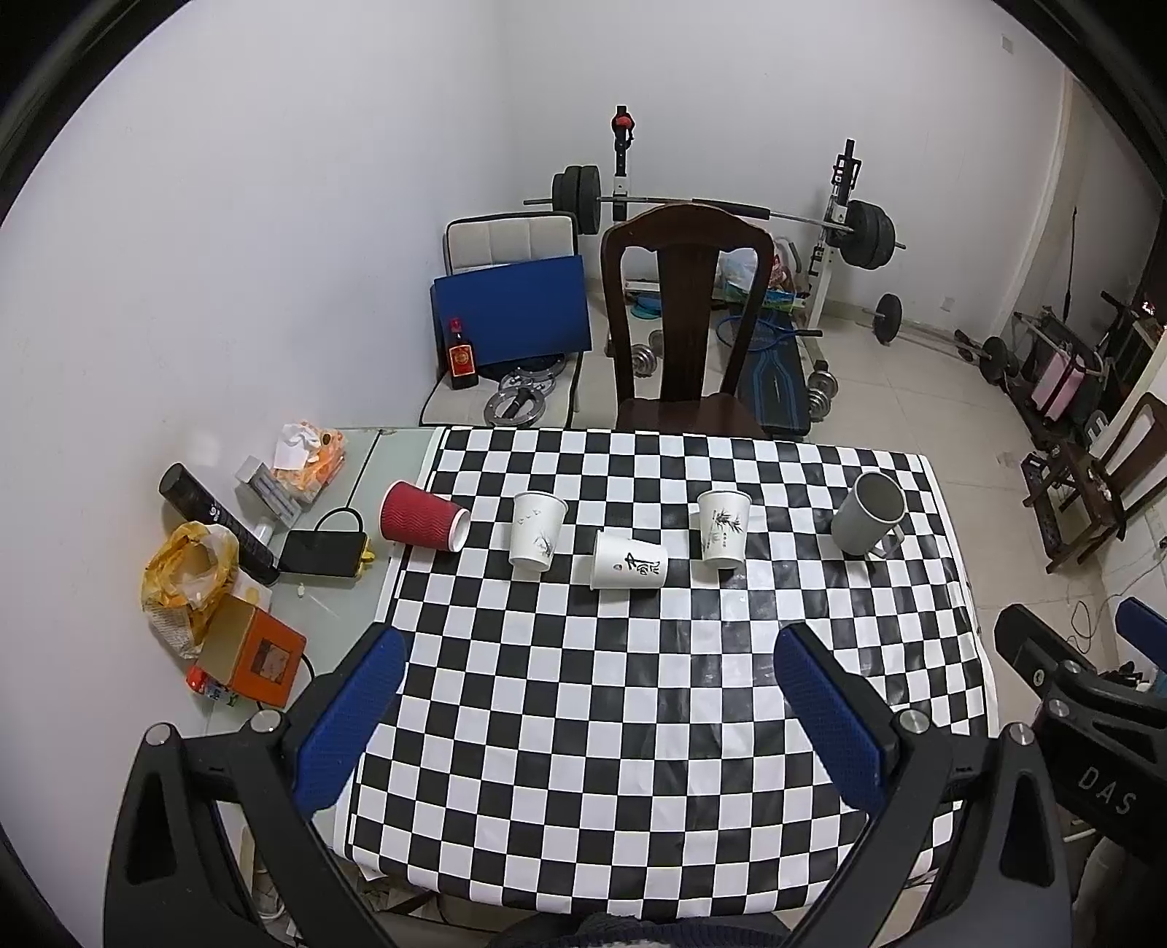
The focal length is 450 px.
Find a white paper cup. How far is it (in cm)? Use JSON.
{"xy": [536, 530], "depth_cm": 53.5}
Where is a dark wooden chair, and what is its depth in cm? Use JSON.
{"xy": [685, 321], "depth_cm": 100.8}
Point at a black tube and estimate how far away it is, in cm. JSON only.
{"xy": [218, 518], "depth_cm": 43.9}
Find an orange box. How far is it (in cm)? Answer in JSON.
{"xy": [251, 648], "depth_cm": 40.1}
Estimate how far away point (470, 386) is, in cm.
121.7
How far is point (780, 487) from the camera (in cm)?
61.6
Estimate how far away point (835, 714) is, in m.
0.079
